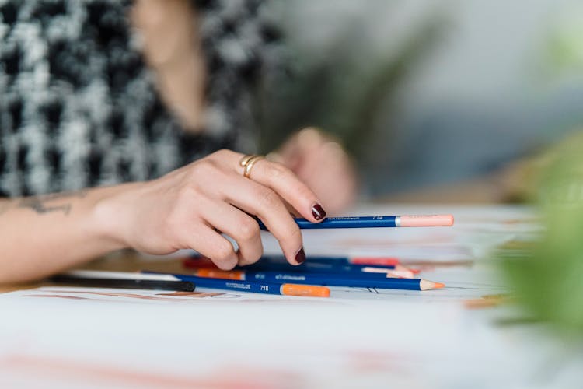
Q1. what length is the blue colored pencil at (319, 280)
Give it in inches.
A1. 6.5 inches.

Q2. Depth reading at the blue colored pencil at (319, 280)? Give it in inches.
A2. 21.1 inches.

